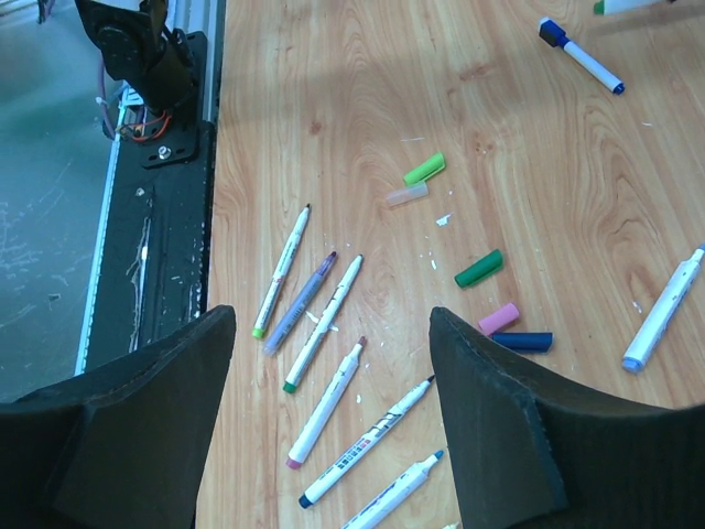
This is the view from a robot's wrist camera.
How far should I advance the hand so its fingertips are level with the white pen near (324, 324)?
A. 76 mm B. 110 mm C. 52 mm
B.
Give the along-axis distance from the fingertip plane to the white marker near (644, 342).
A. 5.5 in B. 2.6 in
B.
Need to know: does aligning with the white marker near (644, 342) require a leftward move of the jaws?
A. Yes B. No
B.
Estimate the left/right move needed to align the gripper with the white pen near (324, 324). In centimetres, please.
1.4 cm left
